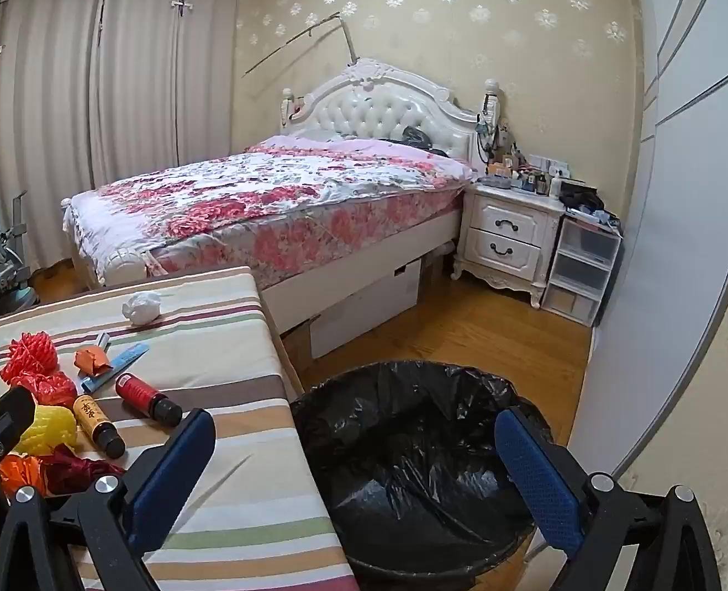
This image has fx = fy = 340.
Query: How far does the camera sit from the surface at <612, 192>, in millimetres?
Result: Its depth is about 1517 mm.
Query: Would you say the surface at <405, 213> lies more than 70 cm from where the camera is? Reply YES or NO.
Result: YES
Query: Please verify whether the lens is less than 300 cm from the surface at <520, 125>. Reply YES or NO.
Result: YES
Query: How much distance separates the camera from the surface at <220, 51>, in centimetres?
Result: Its depth is about 240 cm.
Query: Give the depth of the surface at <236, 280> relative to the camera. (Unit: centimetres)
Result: Depth: 44 cm.
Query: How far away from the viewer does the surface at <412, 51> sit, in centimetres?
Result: That's 191 cm.
